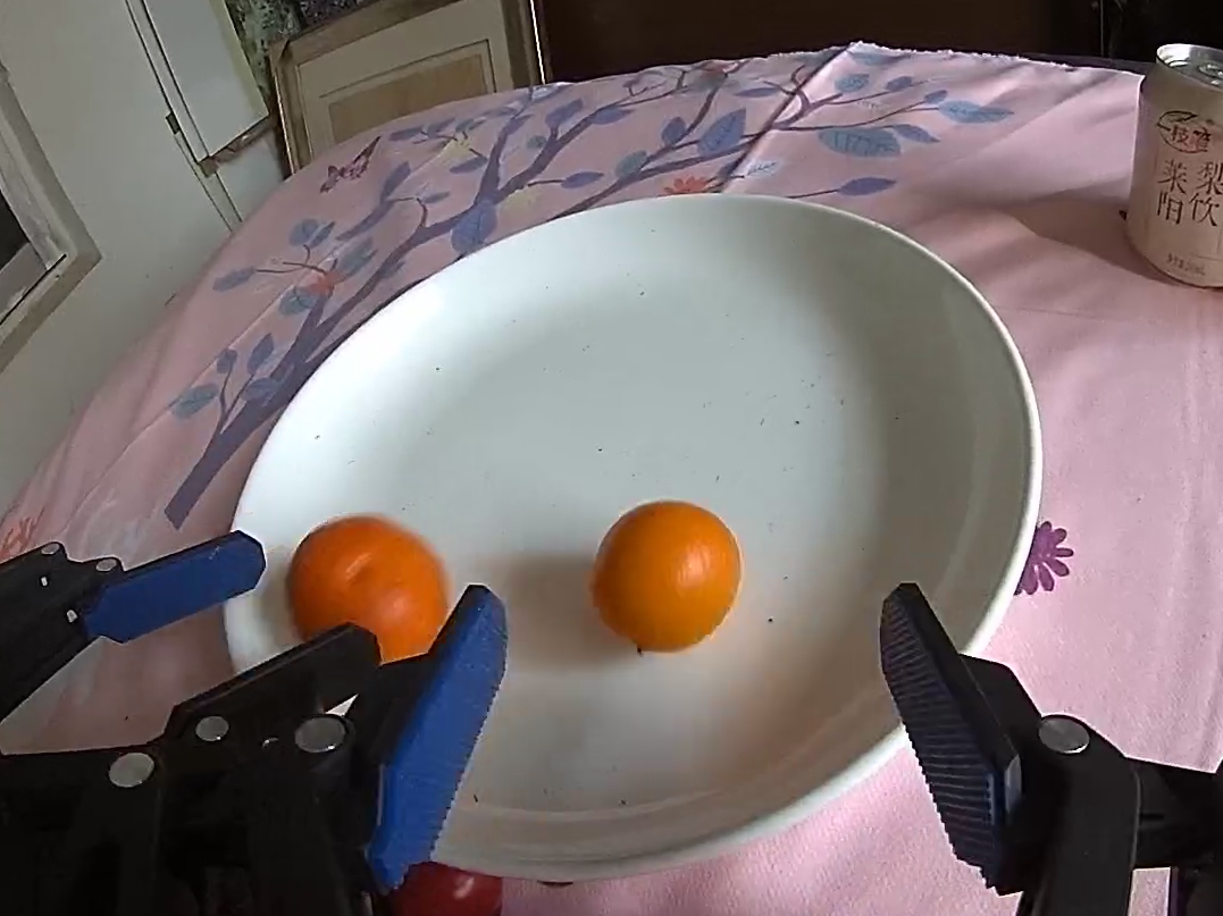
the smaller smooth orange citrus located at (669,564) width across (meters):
0.035
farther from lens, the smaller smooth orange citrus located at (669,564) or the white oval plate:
white oval plate
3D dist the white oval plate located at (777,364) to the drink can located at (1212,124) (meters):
0.190
